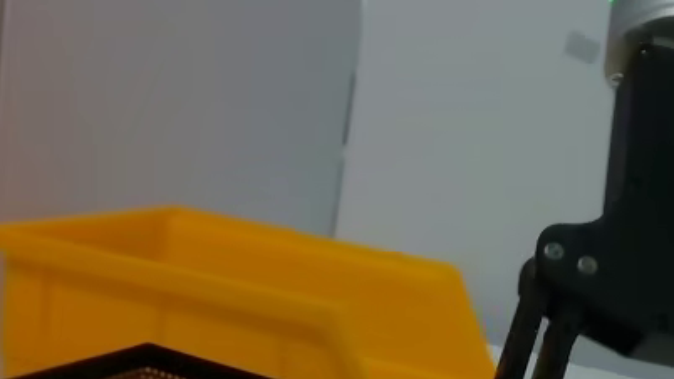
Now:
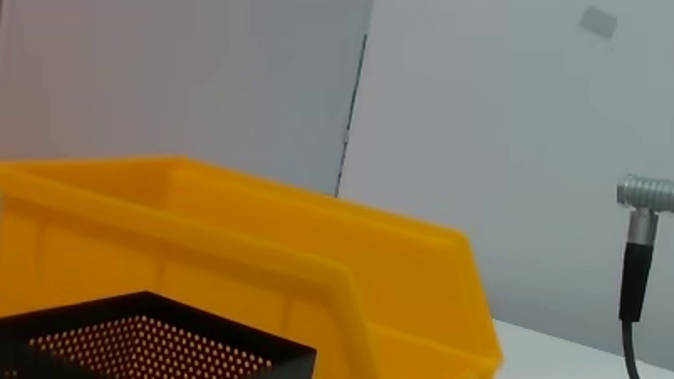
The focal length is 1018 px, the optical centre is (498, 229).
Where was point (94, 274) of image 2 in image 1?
[98, 328]
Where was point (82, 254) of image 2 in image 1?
[85, 309]
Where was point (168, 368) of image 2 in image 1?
out of view
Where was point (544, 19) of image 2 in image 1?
[525, 49]
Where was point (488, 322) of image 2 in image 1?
[483, 350]
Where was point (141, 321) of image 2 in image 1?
[145, 372]
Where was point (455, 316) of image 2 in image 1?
[450, 347]
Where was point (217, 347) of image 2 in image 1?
out of view
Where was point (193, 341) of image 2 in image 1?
out of view
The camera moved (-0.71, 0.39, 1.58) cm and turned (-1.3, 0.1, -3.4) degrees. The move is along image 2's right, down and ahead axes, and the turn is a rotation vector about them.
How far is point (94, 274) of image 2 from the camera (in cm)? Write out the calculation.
Same point in image 1: (98, 328)
Lens distortion: small
Corrected for the turn = (98, 328) rotated by (1.3, -0.1, 3.4) degrees = (92, 281)
Parallax in y = 281 - 274 = 7 px, too small to triangulate
Estimated depth ≈ 45.3 cm
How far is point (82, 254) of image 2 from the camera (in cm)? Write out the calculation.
Same point in image 1: (85, 309)
Lens distortion: small
Corrected for the turn = (85, 309) rotated by (1.3, -0.1, 3.4) degrees = (80, 261)
Parallax in y = 261 - 254 = 7 px, too small to triangulate
Estimated depth ≈ 45.3 cm
